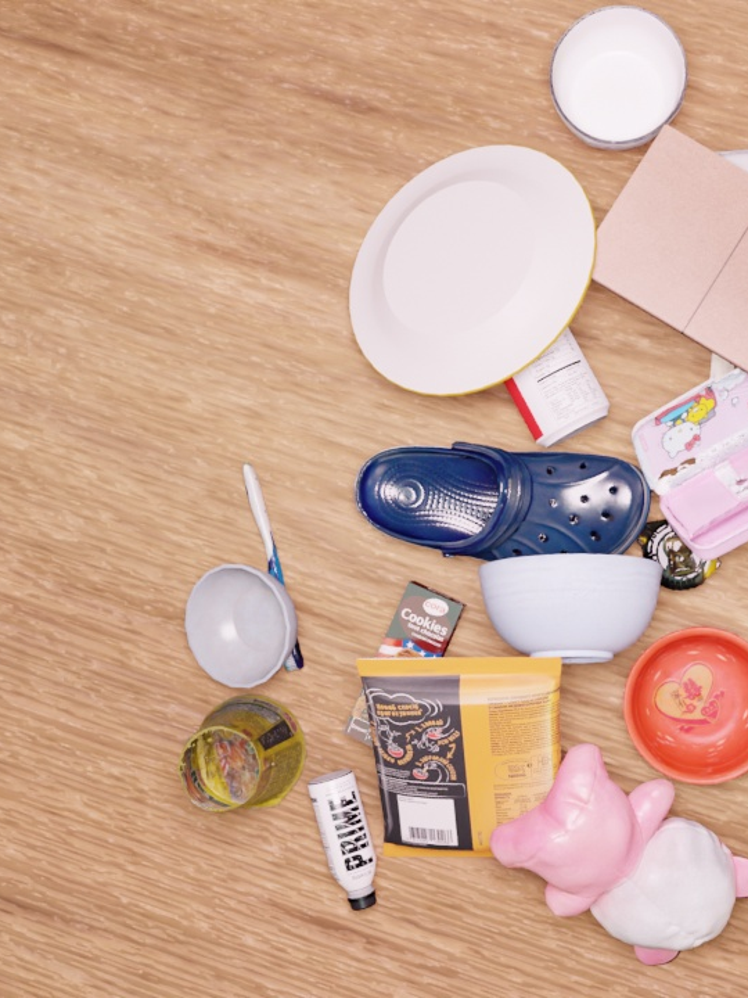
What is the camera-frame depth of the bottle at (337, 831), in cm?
109.2
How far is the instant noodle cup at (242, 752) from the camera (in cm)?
106.7
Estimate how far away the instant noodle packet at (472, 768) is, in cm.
104.4
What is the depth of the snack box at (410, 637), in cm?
109.5
